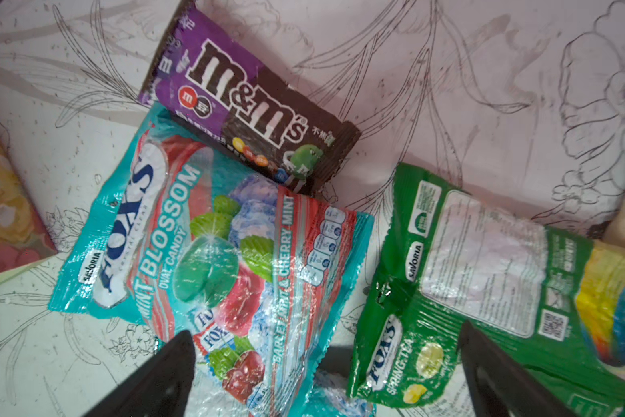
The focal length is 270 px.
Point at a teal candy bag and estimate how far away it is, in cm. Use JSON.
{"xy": [209, 253], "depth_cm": 14.5}
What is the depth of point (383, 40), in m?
0.162
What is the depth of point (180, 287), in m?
0.155
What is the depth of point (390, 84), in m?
0.165
